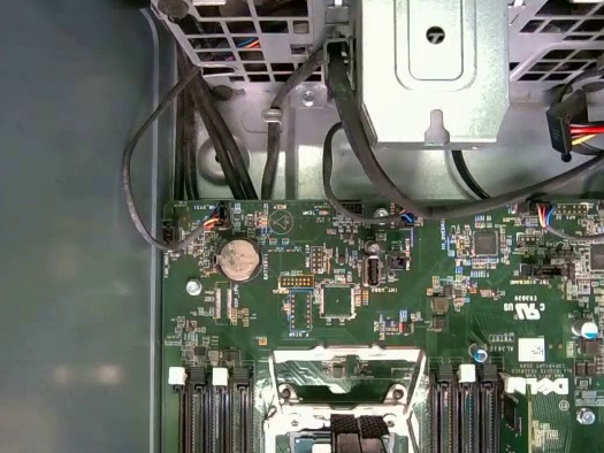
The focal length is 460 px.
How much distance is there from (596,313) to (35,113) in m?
0.253

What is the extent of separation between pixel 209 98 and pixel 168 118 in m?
0.026

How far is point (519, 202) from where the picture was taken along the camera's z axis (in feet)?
0.730

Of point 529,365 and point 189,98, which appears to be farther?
point 189,98

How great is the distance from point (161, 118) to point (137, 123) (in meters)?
0.027

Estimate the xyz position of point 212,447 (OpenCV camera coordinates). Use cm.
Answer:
(-4.4, 11.0, 22.3)

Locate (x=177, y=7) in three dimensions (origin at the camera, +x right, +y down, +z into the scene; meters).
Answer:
(-0.045, -0.079, 0.166)

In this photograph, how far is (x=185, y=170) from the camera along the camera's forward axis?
0.815 feet

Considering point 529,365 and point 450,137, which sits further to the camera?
point 529,365

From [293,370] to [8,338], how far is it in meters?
0.133

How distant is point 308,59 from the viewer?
207mm

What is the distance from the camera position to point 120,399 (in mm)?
190

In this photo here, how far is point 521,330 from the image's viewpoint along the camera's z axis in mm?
221

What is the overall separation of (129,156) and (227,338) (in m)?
0.099

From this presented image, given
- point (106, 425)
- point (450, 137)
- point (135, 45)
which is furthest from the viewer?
point (135, 45)

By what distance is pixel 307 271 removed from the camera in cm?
22.9

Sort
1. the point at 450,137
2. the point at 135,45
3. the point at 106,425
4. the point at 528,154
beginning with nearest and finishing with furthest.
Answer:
the point at 450,137
the point at 106,425
the point at 135,45
the point at 528,154

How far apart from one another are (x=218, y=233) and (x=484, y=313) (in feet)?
0.458

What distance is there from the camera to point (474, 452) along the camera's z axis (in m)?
0.216

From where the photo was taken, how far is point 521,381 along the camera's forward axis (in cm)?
20.1

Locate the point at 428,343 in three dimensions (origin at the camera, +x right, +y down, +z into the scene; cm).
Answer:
(6.3, 5.8, 22.3)

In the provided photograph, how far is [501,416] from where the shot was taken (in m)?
0.212
